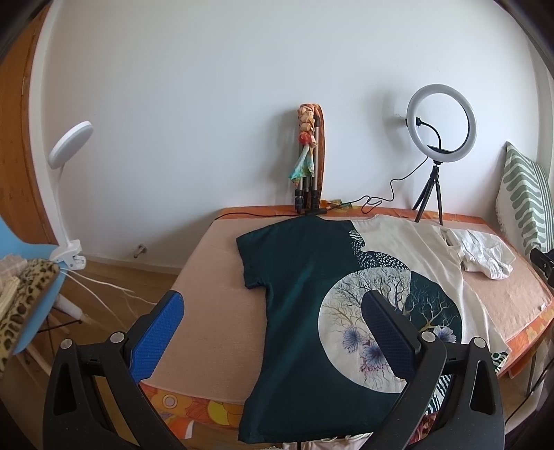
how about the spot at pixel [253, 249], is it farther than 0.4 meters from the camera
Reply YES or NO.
YES
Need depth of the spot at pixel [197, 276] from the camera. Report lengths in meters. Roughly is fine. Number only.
0.43
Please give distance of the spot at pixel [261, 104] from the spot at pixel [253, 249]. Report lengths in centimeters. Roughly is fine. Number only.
43
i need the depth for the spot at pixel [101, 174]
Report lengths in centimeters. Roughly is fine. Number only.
71
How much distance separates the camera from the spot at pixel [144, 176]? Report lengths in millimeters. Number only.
707
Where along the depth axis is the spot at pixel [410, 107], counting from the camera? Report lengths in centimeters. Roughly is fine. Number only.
45
